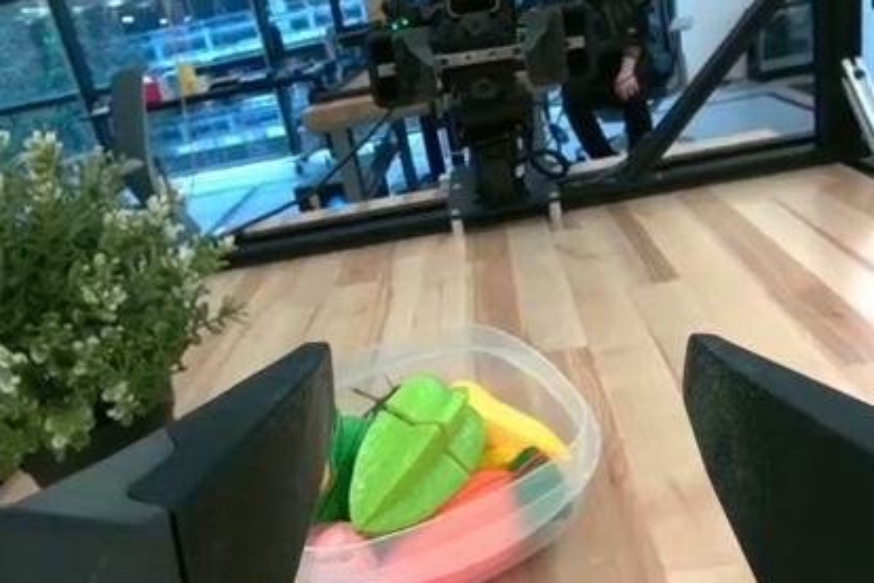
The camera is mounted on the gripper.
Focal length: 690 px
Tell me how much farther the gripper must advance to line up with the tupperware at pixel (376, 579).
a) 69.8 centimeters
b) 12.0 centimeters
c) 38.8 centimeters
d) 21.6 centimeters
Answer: b
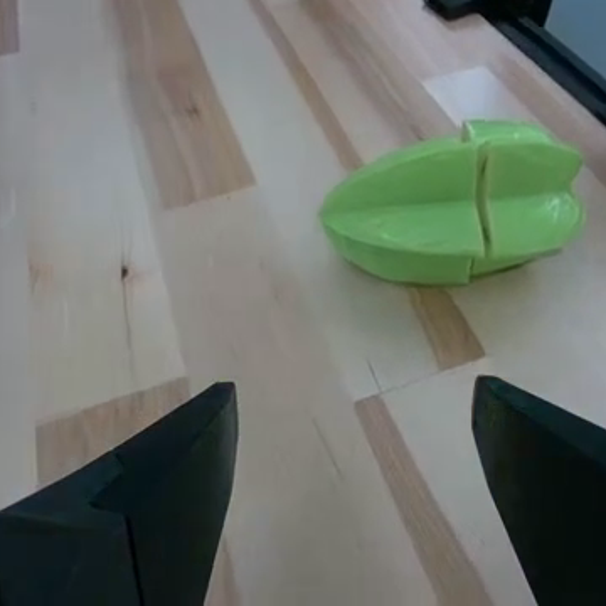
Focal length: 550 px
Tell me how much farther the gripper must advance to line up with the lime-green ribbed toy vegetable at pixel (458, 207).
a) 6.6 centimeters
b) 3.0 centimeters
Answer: a
